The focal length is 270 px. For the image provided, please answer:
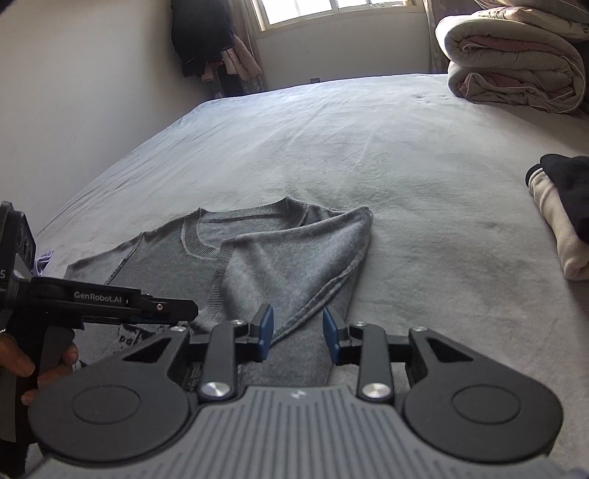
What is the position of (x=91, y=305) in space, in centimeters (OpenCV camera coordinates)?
(-13.1, 3.9, 13.5)

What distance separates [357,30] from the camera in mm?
1635

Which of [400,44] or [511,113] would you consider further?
[400,44]

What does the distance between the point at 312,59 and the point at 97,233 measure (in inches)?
85.19

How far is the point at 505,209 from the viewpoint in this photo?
253 mm

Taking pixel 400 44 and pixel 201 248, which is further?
pixel 400 44

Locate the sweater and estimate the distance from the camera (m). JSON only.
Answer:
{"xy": [279, 258], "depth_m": 0.288}

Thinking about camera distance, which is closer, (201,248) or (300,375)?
(300,375)

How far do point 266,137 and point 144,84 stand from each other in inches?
67.62

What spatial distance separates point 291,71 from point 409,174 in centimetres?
221.1

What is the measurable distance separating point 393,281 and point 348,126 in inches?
17.83

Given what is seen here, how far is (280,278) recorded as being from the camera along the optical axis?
0.871 feet

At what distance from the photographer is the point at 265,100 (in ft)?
3.643

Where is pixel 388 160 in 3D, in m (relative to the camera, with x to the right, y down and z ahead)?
(0.145, -0.133, 0.400)

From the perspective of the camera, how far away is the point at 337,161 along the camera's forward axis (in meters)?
0.439

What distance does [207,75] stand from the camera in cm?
192.5

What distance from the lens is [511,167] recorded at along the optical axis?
30.9 cm

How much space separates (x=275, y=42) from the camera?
6.212ft
